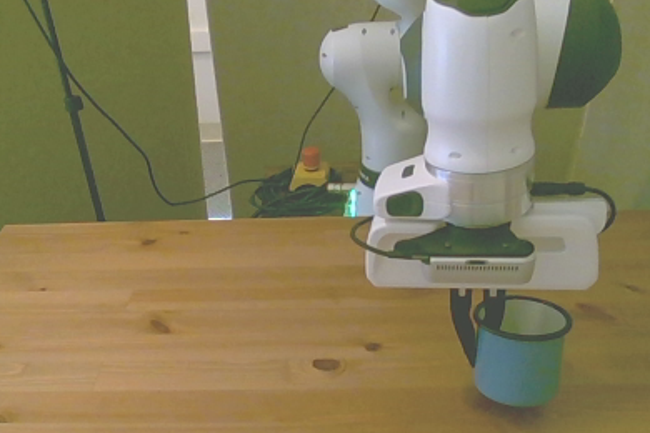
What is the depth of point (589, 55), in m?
0.525
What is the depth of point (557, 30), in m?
0.527
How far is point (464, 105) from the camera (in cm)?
47.6
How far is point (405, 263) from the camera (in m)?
0.589
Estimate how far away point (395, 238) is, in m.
0.581
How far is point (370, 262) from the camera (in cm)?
59.3
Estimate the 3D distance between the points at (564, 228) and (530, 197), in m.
0.038
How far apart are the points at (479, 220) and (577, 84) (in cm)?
14.4
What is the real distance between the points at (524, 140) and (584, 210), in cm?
8.5
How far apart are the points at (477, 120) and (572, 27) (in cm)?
13.1
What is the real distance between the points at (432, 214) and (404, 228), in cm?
3.2
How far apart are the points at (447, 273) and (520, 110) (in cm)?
16.3
